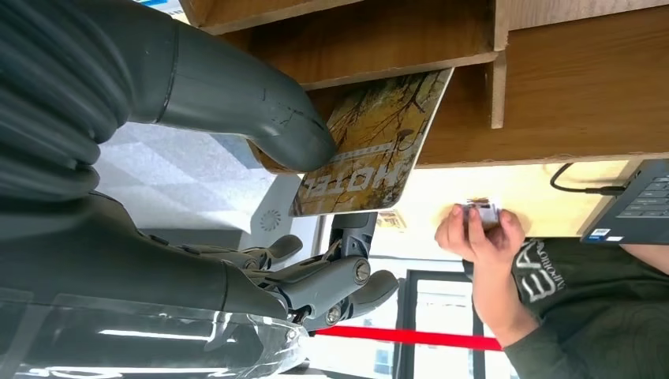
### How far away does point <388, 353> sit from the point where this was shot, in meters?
Maybe 3.145 m.

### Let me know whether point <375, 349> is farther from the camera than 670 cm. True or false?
false

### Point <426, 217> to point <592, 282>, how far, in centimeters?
46.2 cm or so.

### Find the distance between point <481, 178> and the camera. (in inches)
Looks like 15.6 in.

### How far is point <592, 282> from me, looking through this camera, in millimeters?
It's about 699 mm away.

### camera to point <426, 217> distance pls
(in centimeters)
I'd estimate 51.5 cm.

